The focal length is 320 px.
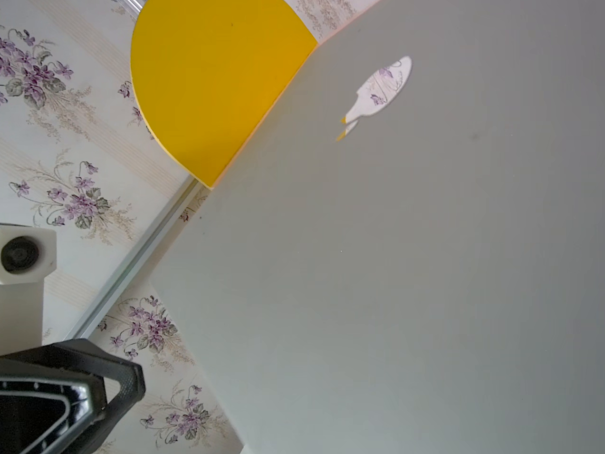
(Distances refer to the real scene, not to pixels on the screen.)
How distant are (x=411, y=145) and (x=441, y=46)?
0.252ft

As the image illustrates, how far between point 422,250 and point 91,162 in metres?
0.67

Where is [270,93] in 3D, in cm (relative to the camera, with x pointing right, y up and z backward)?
(-3.3, 13.4, -34.7)

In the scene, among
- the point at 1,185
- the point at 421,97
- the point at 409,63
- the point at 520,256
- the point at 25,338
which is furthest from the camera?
the point at 1,185

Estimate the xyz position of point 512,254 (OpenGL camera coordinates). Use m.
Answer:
(0.042, -0.005, -0.061)

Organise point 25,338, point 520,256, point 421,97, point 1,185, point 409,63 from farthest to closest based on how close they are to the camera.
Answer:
point 1,185 > point 25,338 > point 409,63 > point 421,97 > point 520,256

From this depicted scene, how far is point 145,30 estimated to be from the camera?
28.7 centimetres

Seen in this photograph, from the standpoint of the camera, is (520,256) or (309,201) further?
(309,201)

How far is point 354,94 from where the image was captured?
0.693 feet

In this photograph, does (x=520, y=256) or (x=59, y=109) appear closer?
(x=520, y=256)

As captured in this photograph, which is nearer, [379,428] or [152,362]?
[379,428]

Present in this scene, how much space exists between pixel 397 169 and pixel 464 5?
0.426ft

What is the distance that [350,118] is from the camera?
19.0 cm

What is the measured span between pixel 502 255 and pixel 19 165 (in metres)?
0.70

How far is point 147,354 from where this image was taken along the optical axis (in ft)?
2.15

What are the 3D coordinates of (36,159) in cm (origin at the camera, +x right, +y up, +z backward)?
(-43.7, 10.5, -56.0)

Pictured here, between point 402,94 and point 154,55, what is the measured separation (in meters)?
0.24

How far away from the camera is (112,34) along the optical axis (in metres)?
0.59

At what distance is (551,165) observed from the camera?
67 millimetres

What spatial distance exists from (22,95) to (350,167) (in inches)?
25.48

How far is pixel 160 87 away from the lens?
0.29 meters

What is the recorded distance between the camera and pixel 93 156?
59.7 centimetres

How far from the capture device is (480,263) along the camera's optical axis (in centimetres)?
6.4
